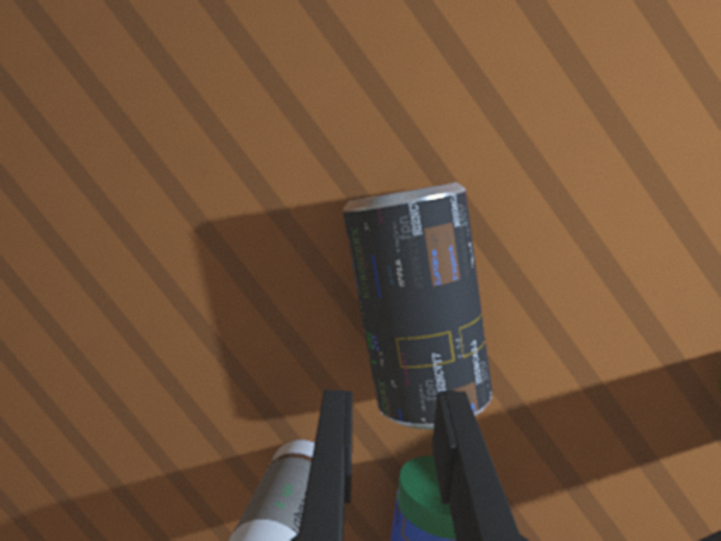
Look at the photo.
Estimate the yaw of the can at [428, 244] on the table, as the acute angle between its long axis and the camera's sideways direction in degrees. 80
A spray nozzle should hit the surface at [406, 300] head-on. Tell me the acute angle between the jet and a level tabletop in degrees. 82
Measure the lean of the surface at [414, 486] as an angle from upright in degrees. 0
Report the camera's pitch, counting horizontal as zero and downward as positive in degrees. 77
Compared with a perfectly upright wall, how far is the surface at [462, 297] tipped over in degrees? 46
